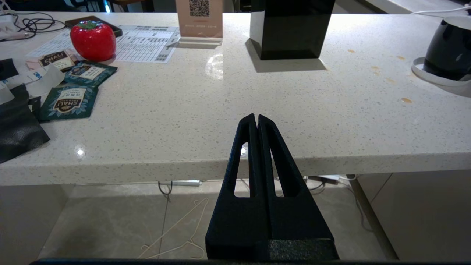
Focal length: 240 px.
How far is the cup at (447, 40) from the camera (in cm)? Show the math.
Actual span ≈ 11.0 cm
Edges: (447, 17), (447, 78)
Apparent span = 78 − 17 = 61 px
Depth = focal length × actual span ÷ apparent span = 240 × 11.0 ÷ 61 = 43.3 cm
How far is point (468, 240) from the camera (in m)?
0.68
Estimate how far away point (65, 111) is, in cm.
36.8
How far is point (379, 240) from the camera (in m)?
1.08
